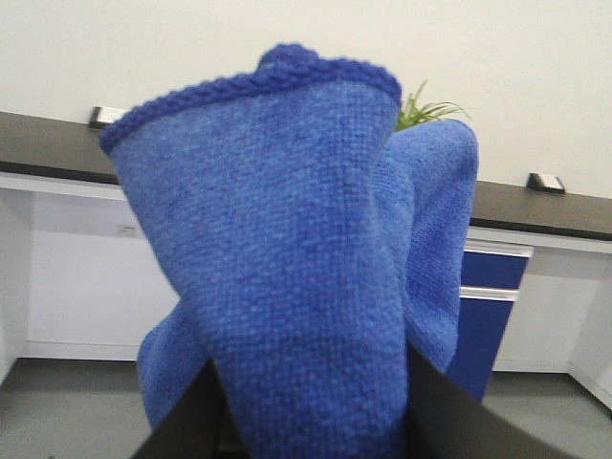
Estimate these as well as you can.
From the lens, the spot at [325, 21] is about 1.78 m away.
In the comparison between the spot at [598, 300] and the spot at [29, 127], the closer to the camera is the spot at [29, 127].
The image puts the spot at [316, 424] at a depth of 0.08 m.
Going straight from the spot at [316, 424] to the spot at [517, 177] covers 2.25 m.
